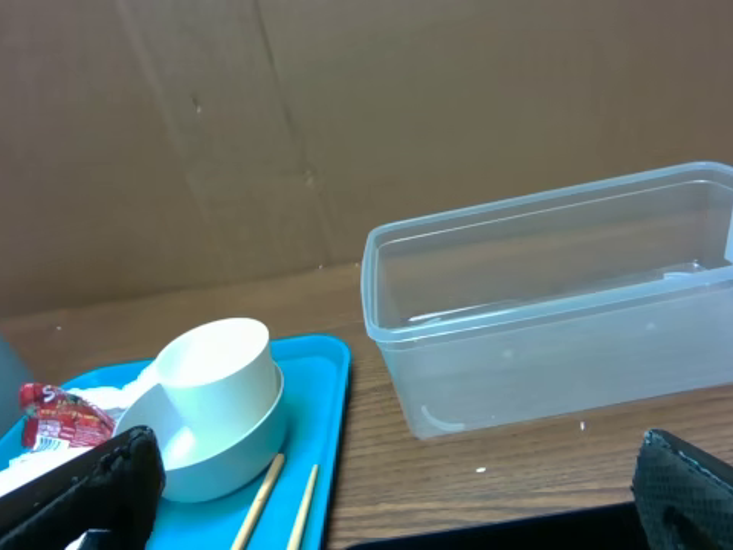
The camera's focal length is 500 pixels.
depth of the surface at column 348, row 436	36.5cm
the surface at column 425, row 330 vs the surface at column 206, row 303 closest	the surface at column 425, row 330
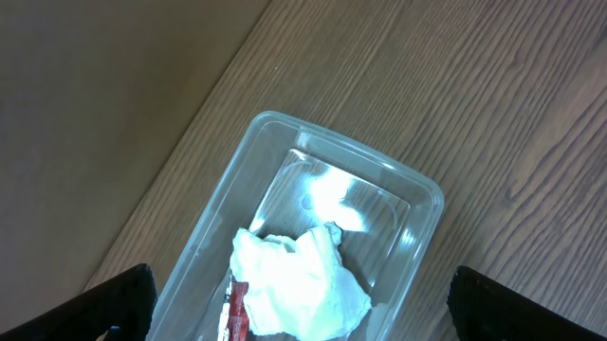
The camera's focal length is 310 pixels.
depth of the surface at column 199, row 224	28.9cm
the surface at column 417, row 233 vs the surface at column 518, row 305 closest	the surface at column 518, row 305
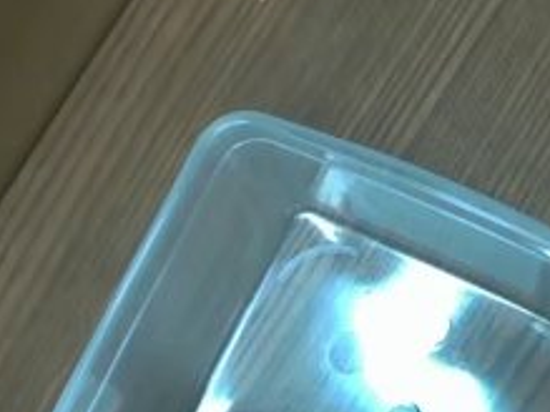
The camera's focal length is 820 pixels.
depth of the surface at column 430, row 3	39.4cm
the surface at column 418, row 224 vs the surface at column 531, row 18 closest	the surface at column 418, row 224
